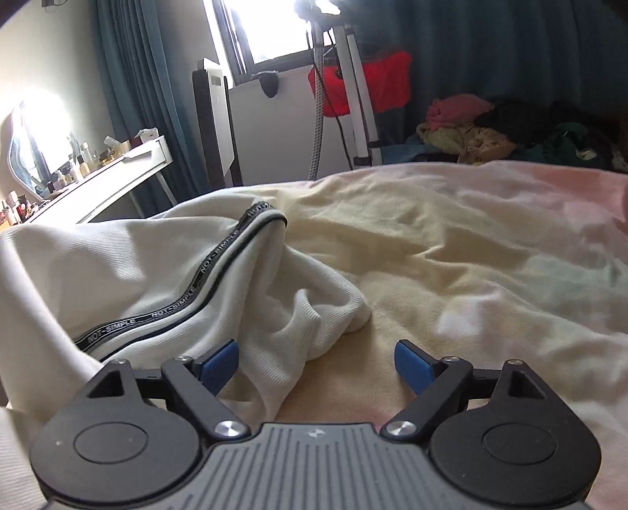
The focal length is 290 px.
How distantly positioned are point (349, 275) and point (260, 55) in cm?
151.7

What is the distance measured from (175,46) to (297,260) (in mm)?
1637

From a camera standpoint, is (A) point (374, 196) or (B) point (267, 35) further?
(B) point (267, 35)

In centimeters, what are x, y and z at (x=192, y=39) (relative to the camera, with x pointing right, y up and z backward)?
(-63.5, 120.2, -103.4)

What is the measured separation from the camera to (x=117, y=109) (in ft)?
3.847

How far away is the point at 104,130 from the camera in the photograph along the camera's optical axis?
1200 millimetres

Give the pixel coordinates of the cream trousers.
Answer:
(165, 270)

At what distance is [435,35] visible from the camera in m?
0.810

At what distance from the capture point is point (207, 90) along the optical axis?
2.013 feet

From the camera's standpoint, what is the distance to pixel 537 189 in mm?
192

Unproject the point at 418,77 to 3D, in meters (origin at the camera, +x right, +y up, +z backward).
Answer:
(0.417, 0.800, -0.942)

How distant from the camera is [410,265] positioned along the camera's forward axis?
181 mm

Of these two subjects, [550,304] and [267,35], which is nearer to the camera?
[550,304]

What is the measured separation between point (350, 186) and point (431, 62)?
1101 mm

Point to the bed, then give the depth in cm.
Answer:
(451, 251), 18.1 cm

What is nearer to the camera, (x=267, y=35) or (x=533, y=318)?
(x=533, y=318)

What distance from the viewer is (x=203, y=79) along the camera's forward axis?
0.586 meters

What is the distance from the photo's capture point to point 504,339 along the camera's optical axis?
0.128 metres

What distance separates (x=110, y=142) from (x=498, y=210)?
157.8cm
